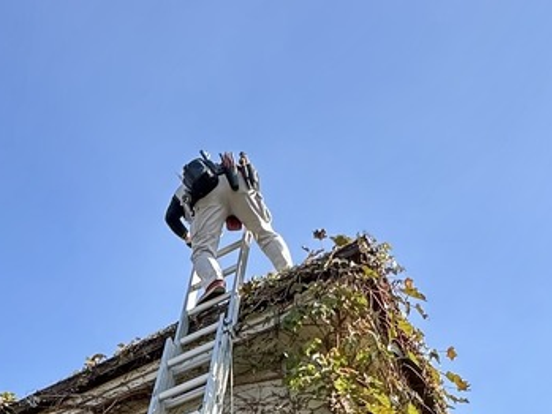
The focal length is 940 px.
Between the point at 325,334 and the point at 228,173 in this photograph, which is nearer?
the point at 325,334

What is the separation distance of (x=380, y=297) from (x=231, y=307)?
3.02 feet

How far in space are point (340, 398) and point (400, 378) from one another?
2.14 feet

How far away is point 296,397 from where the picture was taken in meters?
5.40

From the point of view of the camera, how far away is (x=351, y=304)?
5.48 m

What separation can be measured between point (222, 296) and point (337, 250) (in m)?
0.82

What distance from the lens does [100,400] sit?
6.19 meters

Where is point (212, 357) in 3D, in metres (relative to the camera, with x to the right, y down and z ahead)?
(-0.35, 0.84, 5.24)

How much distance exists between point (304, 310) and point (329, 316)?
162mm

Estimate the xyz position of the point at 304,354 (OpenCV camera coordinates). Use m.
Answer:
(0.16, 0.85, 5.42)

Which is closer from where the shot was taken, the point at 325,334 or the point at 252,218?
the point at 325,334

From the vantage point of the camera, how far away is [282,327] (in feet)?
18.3

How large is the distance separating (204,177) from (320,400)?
231 centimetres

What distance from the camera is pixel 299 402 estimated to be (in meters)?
5.37

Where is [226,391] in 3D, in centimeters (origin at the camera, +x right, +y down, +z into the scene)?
(-29, 110, 565)

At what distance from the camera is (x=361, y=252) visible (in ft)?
18.8

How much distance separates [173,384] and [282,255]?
1620 mm

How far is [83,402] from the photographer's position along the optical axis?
624cm

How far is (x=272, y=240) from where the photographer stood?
6908mm

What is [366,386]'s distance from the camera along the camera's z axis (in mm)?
5321
